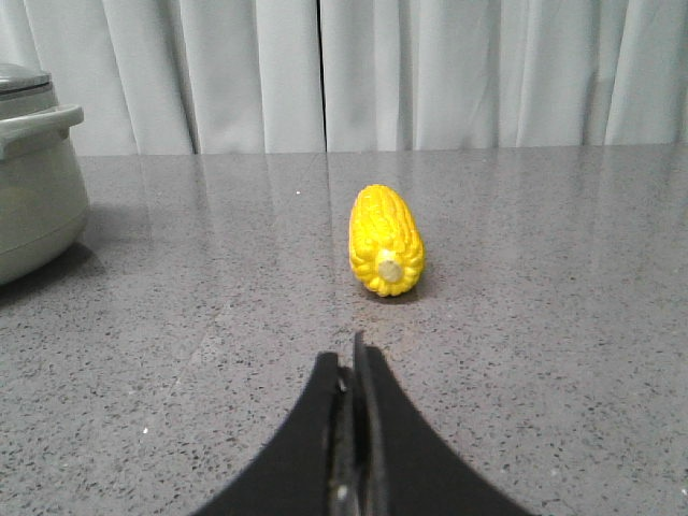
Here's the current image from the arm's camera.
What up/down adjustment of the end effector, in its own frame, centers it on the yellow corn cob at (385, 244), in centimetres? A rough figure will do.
5 centimetres down

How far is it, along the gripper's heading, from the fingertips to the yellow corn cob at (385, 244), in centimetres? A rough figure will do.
22 centimetres

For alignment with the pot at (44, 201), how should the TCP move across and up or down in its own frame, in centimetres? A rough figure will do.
22 centimetres to the left; 4 centimetres down

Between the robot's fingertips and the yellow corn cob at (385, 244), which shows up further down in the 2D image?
the robot's fingertips

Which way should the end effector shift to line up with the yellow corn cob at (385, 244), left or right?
right

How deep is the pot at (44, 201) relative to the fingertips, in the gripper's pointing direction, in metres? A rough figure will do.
0.27 metres

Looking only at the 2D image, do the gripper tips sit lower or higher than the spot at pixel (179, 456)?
higher

